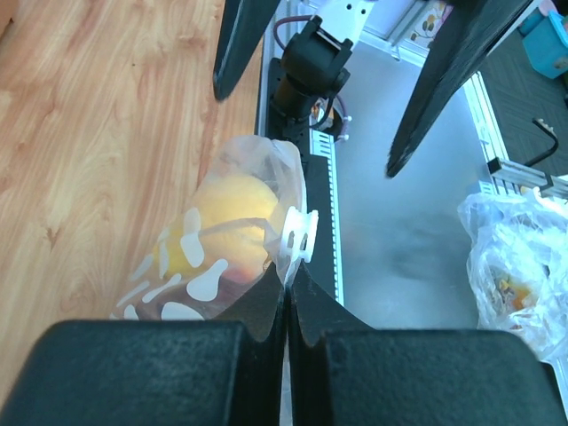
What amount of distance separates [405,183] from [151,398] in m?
0.615

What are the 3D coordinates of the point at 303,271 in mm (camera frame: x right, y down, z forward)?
(5, 20, 125)

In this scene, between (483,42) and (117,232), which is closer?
(483,42)

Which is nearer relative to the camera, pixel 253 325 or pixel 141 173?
pixel 253 325

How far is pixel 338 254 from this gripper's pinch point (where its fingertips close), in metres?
0.341

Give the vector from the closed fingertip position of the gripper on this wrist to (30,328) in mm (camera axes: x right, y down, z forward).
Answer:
(-236, 83, 164)

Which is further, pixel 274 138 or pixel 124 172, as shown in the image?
pixel 274 138

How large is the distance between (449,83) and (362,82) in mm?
618

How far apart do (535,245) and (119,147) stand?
1.964 ft

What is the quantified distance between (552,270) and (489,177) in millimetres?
271

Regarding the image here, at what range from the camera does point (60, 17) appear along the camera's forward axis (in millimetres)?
458

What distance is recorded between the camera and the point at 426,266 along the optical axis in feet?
1.781

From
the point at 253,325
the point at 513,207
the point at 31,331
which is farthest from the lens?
the point at 513,207

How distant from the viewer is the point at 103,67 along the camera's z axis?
45.4cm

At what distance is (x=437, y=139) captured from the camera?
2.284 ft

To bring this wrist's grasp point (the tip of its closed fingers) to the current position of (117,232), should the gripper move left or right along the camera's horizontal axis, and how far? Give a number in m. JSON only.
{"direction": "left", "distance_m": 0.188}

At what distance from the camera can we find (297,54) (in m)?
0.425

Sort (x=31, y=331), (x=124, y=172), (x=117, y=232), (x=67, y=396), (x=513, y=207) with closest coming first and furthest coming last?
1. (x=67, y=396)
2. (x=31, y=331)
3. (x=117, y=232)
4. (x=124, y=172)
5. (x=513, y=207)

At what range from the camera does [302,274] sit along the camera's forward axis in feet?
0.391

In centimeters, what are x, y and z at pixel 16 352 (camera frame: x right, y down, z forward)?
(-24.2, 12.1, 30.3)

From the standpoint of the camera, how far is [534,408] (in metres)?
0.029

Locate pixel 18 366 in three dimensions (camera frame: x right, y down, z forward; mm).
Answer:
(-238, 132, 300)

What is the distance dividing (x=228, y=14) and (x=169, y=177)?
352mm

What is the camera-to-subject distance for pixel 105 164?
0.403 m

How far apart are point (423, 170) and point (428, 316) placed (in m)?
0.269

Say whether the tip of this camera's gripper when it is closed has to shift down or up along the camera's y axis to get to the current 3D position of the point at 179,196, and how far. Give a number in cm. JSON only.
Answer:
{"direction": "up", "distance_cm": 4.4}

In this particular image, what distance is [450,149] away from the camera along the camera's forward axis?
2.300 ft
